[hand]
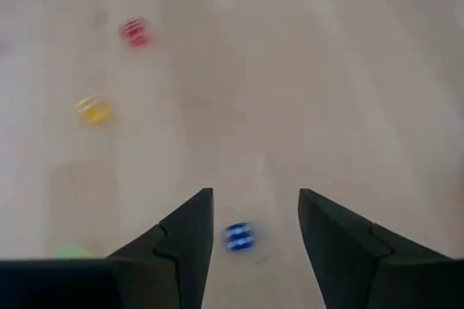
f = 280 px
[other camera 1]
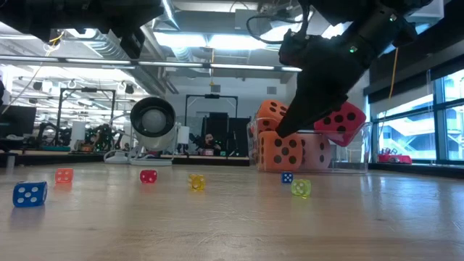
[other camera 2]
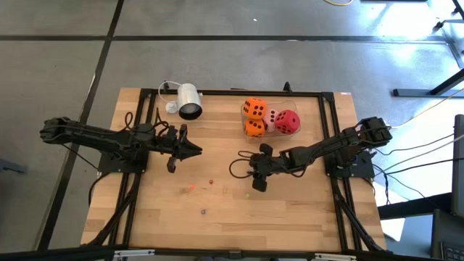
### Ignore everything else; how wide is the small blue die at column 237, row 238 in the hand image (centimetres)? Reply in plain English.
It measures about 1.5 centimeters.

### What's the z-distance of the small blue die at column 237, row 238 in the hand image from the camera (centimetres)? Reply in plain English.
15.8 centimeters, roughly.

